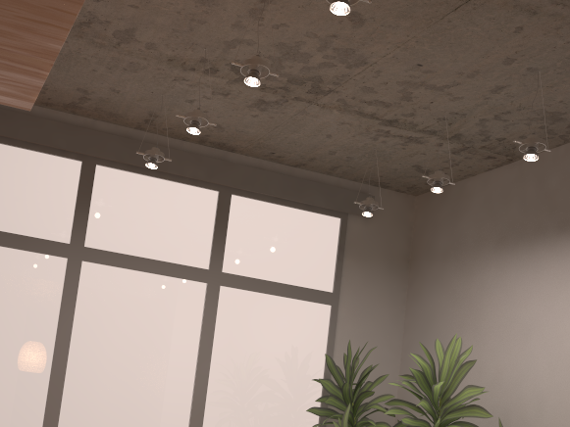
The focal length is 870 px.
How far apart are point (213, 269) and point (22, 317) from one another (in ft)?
4.62

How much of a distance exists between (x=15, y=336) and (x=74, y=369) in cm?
45

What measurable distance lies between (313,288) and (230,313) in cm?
71

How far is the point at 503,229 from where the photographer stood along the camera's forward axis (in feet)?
19.6

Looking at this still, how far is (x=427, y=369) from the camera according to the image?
4.99 m

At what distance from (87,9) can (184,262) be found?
224 cm

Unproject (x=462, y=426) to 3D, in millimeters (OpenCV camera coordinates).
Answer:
(1018, 1221, 4922)

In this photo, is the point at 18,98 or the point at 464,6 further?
the point at 464,6

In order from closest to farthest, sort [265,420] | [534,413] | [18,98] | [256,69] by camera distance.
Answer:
[18,98], [256,69], [534,413], [265,420]

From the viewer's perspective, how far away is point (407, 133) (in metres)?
5.73

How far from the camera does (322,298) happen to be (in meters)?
6.60

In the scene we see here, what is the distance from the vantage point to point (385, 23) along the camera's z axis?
430 cm

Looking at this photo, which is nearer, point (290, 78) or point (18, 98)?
point (18, 98)

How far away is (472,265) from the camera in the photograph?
622 centimetres

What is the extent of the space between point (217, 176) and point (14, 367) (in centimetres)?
199

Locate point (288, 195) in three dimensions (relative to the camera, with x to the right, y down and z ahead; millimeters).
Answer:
(27, -132, 6589)

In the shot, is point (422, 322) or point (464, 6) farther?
point (422, 322)

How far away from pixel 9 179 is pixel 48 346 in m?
1.15

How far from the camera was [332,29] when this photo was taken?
442 centimetres

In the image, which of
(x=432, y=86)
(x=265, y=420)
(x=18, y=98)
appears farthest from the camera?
(x=265, y=420)

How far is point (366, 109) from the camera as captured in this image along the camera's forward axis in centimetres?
539

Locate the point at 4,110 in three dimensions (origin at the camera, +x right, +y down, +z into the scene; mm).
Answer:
(-1880, -692, 5817)

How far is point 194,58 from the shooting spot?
4.92 metres
